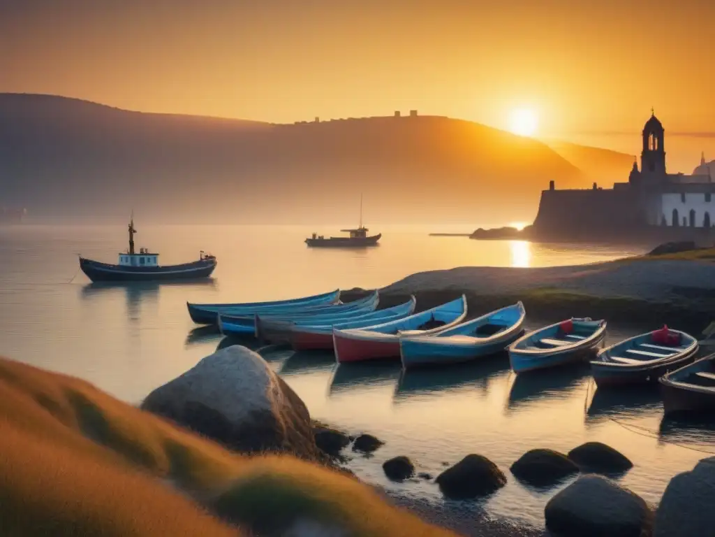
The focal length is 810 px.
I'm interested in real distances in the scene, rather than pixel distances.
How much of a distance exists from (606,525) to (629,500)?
30.8 inches

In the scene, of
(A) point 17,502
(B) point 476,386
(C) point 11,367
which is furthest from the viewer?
(B) point 476,386

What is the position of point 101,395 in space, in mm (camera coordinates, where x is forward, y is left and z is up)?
(16766, 5297, -2623)

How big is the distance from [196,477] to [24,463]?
170 inches

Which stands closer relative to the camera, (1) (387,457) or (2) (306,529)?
(2) (306,529)

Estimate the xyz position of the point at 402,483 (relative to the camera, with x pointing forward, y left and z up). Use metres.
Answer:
(19.09, -1.06, -5.06)

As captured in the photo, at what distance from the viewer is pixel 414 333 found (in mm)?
34094

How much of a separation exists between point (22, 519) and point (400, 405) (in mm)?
19509

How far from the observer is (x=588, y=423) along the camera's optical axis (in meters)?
25.1

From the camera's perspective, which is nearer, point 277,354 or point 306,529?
point 306,529

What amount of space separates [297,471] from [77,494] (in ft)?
13.2

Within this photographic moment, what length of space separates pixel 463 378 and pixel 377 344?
4139 mm

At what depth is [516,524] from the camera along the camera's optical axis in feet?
54.8

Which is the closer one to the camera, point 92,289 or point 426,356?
point 426,356

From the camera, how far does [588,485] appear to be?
1574 centimetres

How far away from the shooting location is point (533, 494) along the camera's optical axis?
18281mm

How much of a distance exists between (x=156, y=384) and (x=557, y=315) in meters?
23.6

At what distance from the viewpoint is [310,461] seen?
1778 centimetres

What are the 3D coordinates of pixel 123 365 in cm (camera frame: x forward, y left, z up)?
(3738, 1078, -446)

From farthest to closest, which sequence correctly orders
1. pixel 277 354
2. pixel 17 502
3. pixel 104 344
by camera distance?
pixel 104 344
pixel 277 354
pixel 17 502

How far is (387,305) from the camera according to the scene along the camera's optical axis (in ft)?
168

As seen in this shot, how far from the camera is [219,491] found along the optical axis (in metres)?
12.7

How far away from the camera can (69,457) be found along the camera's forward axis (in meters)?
11.5
